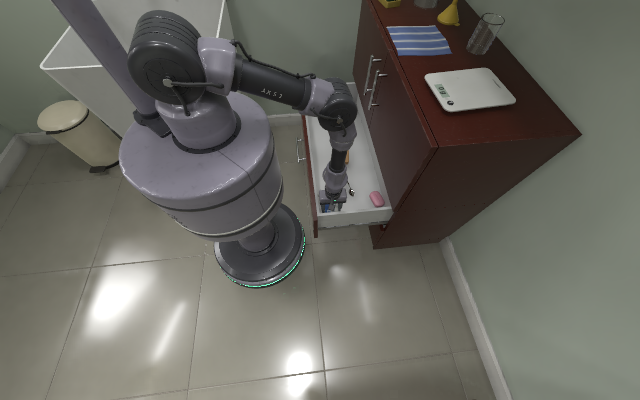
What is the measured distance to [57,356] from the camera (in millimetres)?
1115

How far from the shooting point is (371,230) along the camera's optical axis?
1297 mm

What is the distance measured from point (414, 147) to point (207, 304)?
1209 mm

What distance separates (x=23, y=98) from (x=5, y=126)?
0.359 metres

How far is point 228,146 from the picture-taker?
0.546 metres

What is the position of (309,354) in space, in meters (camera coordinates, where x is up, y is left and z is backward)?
(-0.721, 0.049, -1.126)

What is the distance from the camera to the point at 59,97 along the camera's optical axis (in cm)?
147.2

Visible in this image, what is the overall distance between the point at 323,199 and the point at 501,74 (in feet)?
2.373

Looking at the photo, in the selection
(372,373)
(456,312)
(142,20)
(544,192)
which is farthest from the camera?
(456,312)

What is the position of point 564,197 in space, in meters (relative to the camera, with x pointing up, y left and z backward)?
(0.007, -0.719, -0.710)

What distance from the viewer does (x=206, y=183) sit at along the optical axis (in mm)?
496

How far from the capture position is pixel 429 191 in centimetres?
83.4

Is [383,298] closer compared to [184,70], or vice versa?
[184,70]

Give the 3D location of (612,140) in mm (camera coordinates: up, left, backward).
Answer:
(145, -714, -589)

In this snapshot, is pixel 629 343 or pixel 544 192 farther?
pixel 544 192

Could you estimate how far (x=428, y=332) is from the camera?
1.173m

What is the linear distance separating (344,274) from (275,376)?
1.831 feet

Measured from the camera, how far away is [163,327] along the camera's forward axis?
1176mm

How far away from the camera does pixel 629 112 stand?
55.4 centimetres

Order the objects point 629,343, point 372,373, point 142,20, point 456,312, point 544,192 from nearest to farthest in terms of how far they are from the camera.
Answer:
point 142,20 → point 629,343 → point 544,192 → point 372,373 → point 456,312

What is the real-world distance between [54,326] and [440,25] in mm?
2188

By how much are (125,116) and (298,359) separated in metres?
1.279
